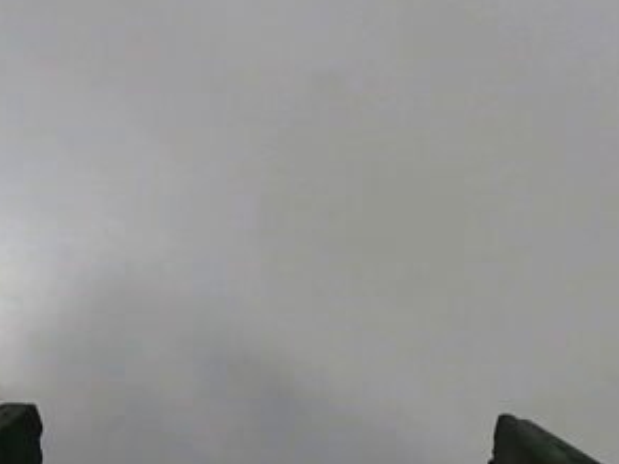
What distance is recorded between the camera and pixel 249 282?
32.4 cm

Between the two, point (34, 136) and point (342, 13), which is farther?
point (342, 13)

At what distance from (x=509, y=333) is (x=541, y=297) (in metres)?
0.02

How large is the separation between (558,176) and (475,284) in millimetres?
63

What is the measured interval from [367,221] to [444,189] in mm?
37

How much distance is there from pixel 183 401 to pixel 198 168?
8.9 cm

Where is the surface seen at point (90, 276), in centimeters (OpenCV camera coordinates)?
(-8.1, 1.7, 30.7)

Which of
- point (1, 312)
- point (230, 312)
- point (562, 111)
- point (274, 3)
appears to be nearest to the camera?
point (1, 312)

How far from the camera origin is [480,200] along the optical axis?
357 millimetres

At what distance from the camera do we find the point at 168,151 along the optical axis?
0.32m

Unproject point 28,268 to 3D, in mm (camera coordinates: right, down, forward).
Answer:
(-102, 13, 301)

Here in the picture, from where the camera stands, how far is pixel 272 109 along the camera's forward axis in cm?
33.7

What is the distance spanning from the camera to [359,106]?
0.35m

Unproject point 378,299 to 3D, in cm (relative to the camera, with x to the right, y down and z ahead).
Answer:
(2.8, 2.8, 33.8)

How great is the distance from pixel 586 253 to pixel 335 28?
14.4cm

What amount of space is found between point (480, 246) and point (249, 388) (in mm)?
115

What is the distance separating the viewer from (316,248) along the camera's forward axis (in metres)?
0.33

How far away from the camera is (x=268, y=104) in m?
0.34

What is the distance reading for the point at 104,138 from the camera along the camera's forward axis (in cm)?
31.6

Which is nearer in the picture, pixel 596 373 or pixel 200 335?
pixel 200 335

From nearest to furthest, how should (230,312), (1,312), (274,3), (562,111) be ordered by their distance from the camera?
1. (1,312)
2. (230,312)
3. (274,3)
4. (562,111)

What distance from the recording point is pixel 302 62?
34.3cm
